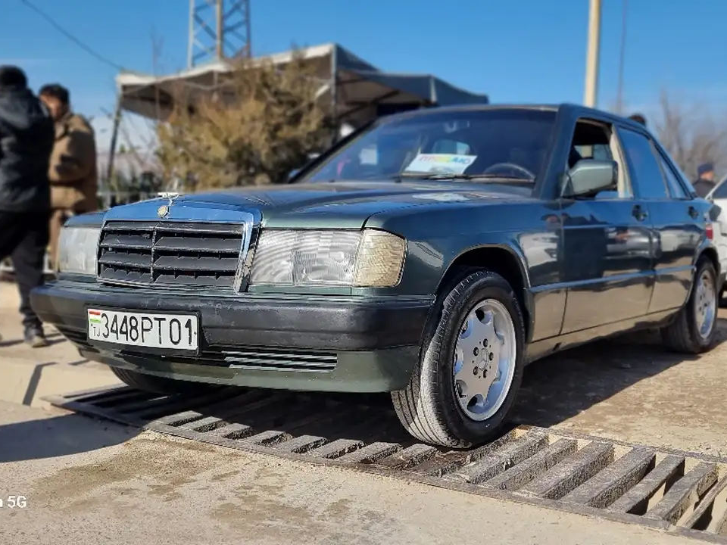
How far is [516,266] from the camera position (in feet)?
11.3

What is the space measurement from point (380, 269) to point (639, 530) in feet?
3.74

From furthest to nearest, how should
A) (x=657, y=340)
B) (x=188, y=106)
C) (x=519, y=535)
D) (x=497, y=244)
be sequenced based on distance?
(x=188, y=106), (x=657, y=340), (x=497, y=244), (x=519, y=535)

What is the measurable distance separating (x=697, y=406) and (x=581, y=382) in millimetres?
717

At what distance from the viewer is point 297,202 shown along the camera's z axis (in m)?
3.18

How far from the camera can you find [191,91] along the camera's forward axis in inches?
526

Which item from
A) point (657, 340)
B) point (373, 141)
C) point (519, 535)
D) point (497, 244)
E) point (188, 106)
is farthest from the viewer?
point (188, 106)

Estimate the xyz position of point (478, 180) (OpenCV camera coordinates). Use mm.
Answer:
(532, -427, 3948)

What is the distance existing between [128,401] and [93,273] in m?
0.88

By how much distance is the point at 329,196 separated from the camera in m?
3.32

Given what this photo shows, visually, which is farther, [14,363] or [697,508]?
[14,363]

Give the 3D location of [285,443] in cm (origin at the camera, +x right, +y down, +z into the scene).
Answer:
(-30, 66, 337)

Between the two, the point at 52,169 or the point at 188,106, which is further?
the point at 188,106

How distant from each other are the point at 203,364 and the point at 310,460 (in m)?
0.51

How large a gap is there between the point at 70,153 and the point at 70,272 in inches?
121

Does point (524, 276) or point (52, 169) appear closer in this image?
point (524, 276)

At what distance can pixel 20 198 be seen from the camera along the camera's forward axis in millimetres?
5859

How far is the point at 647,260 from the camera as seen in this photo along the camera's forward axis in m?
4.44

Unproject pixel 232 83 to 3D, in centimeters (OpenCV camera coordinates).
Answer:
(-180, -261, 1212)

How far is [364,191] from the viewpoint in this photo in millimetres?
3522

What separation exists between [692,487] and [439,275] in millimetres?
1107

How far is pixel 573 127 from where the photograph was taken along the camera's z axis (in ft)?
13.7

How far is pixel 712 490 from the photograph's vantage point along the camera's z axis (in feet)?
9.09
